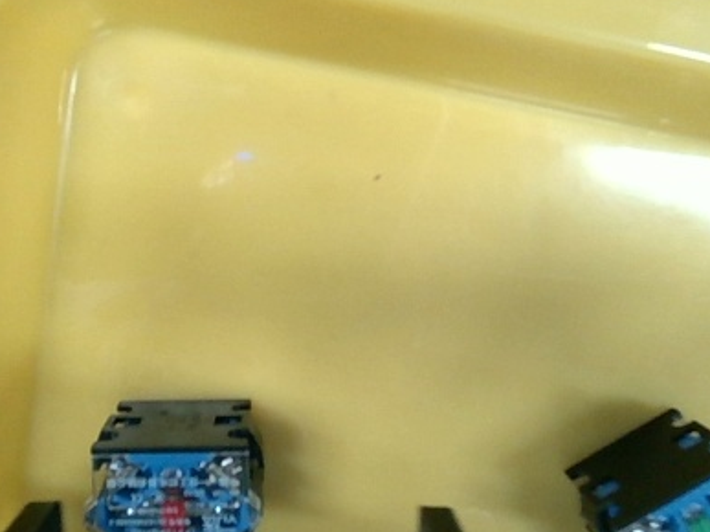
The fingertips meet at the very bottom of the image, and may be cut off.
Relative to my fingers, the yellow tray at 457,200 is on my right.
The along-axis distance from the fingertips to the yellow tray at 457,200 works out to 0.014 m.
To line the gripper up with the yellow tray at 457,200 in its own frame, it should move 0.050 m to the right and 0.076 m up.
